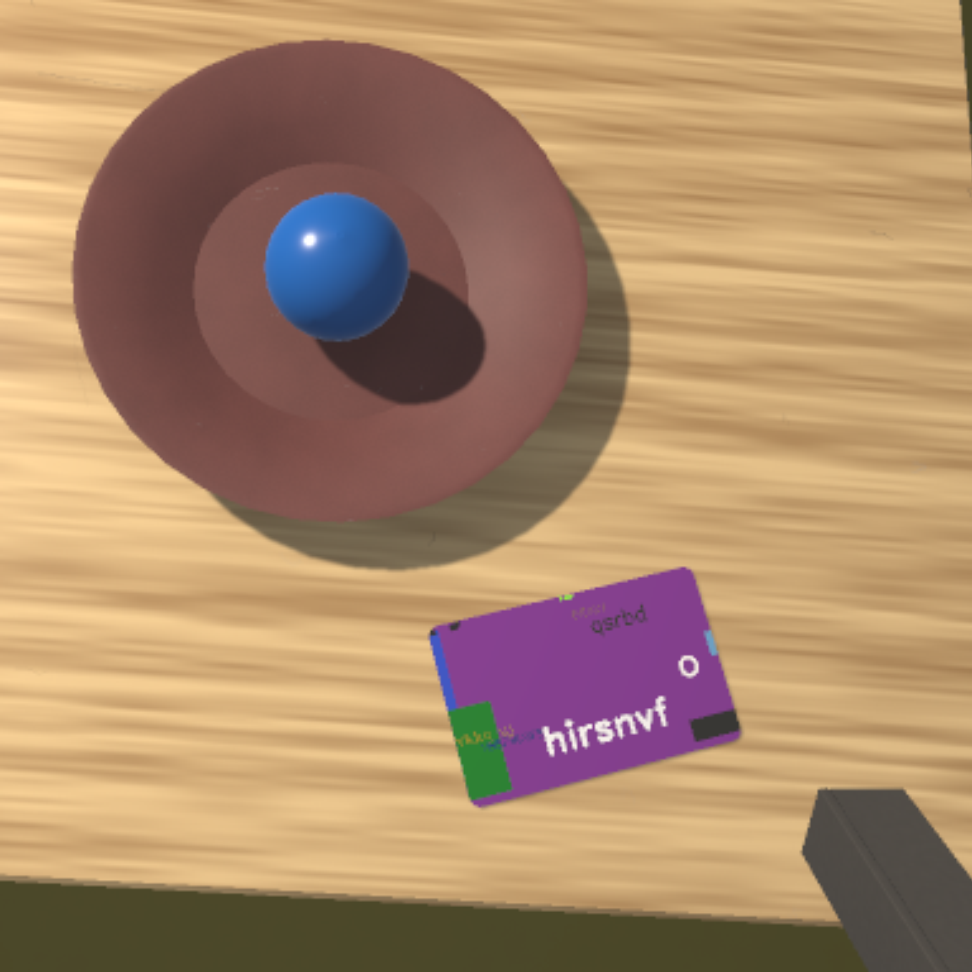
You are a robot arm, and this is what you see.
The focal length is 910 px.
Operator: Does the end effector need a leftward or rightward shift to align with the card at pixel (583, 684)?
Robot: right
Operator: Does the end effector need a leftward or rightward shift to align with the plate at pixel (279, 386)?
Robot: left
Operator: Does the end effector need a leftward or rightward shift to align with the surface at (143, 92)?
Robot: left
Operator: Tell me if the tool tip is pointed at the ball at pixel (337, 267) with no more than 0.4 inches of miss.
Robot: no
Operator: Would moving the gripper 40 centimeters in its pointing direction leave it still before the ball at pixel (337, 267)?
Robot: no
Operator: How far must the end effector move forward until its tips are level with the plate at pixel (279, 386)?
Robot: roughly 199 millimeters
